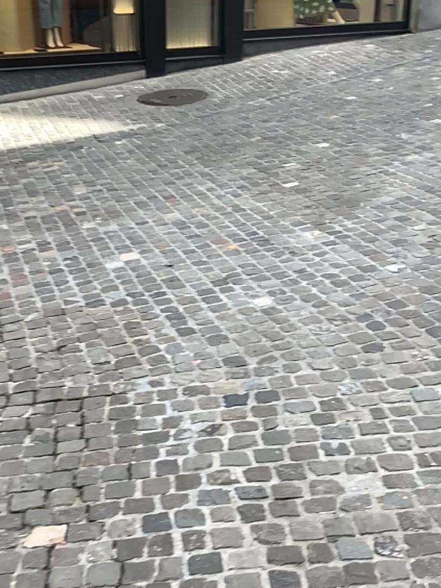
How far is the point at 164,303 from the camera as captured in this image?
4079 mm

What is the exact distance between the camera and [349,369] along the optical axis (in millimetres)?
3300

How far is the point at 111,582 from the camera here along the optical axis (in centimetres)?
224

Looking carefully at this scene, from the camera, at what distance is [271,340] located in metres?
3.61

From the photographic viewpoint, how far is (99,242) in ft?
16.4

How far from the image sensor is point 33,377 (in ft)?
11.4

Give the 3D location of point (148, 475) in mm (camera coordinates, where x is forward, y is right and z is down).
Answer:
(2724, -227, 574)

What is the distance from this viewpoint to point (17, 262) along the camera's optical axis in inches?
189

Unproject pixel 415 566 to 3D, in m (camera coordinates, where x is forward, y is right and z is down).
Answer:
(2.21, 0.50, 0.69)

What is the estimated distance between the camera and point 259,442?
285cm

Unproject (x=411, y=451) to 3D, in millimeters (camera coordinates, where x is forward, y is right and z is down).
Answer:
(2729, 596, 493)

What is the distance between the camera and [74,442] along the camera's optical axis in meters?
2.96
